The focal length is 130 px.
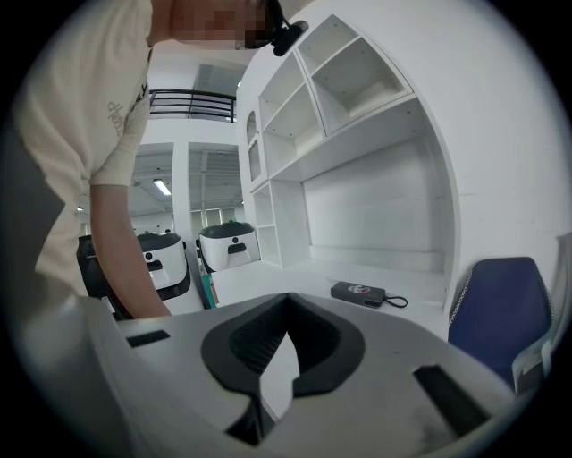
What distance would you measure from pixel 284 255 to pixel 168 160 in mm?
3092

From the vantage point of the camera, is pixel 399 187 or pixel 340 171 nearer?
pixel 399 187

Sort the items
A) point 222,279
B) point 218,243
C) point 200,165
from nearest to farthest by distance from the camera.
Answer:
point 222,279 → point 218,243 → point 200,165

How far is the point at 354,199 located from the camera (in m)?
0.596

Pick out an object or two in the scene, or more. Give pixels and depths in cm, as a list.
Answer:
- dark pouch [359,292]: 33.6 cm

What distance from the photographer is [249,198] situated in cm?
169.0

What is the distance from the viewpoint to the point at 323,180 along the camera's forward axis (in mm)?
732

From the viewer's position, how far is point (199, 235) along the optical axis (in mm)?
1185

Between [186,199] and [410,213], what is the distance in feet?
7.080

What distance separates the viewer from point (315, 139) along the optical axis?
705 mm

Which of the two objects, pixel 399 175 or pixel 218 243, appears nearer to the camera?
pixel 399 175

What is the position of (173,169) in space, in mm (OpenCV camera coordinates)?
(-1535, -753, 1424)

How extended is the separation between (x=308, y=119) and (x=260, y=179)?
459mm

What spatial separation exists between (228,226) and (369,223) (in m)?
1.102

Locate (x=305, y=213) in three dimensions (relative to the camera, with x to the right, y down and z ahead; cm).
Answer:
(11.8, -7.5, 86.1)

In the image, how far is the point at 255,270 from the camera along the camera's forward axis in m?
0.769

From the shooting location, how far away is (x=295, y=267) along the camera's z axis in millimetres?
739
